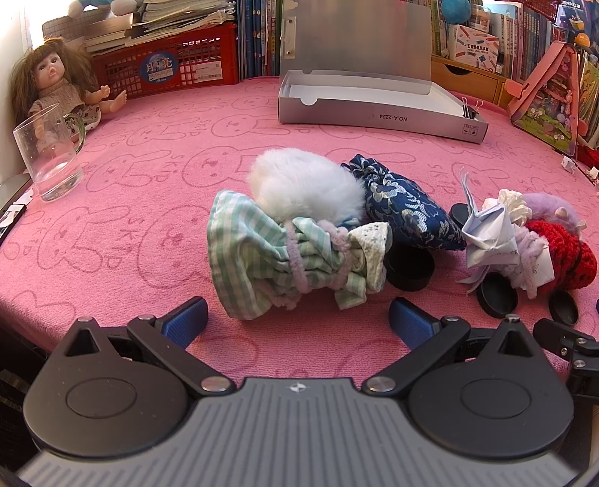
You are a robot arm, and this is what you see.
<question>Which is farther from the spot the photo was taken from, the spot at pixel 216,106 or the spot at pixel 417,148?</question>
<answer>the spot at pixel 216,106</answer>
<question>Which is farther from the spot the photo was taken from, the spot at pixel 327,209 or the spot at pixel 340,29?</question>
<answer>the spot at pixel 340,29</answer>
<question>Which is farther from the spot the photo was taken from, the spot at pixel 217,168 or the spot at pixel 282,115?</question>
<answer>the spot at pixel 282,115</answer>
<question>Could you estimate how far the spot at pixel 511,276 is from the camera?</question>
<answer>around 148mm</answer>
